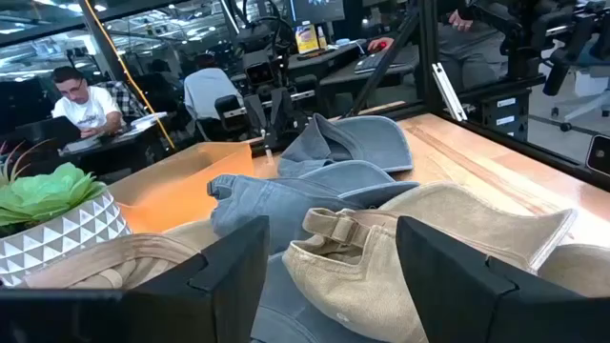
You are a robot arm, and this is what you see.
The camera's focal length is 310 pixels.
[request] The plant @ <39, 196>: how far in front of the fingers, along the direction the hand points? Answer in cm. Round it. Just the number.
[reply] 20
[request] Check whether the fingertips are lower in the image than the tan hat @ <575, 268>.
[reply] no
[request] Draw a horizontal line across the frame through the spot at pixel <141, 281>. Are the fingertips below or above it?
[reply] above
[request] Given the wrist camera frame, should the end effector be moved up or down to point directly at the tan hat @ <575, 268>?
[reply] down
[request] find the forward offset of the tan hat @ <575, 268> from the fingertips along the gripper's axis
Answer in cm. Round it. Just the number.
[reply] 13
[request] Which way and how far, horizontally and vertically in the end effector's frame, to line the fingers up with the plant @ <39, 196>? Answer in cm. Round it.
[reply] left 30, then down 8
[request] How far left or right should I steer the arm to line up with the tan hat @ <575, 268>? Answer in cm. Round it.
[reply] right 23
